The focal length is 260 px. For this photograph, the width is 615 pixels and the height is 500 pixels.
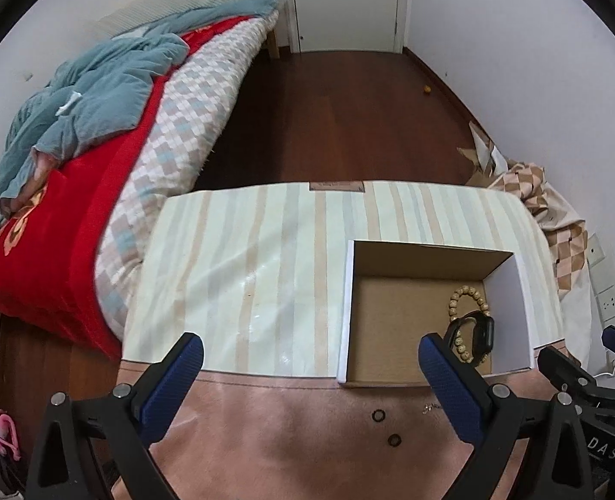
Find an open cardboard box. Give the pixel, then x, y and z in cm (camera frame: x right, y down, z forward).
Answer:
[347, 291], at (3.1, 3.2, 20.1)

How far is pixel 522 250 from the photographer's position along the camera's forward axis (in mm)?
275

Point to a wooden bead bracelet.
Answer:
(466, 291)

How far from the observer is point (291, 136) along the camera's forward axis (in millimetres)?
1094

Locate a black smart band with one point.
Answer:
(481, 330)

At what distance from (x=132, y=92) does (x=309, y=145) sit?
2.500 ft

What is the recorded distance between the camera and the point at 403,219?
0.312m

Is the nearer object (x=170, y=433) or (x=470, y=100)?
(x=170, y=433)

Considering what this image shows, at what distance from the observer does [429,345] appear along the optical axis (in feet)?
0.310

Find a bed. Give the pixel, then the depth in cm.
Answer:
(92, 160), 37.1 cm

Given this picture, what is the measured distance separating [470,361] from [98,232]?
48.9cm

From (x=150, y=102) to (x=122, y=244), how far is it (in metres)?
0.375

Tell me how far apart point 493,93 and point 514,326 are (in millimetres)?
1203

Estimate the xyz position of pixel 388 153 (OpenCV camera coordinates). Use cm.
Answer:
(33.8, -40.7, 101.3)

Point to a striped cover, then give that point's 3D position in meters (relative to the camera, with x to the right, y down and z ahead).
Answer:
[242, 267], at (-0.074, 0.020, 0.293)

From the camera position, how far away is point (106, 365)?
2.109 ft

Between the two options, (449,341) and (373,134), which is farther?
(373,134)

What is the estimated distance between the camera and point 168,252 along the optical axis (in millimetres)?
312

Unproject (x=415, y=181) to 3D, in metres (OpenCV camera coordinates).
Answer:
(0.414, -0.266, 0.932)

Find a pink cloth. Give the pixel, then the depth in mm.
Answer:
(307, 451), 195 mm

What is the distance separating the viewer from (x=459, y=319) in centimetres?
22.4

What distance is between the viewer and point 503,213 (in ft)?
1.001

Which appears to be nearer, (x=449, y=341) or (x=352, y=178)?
(x=449, y=341)
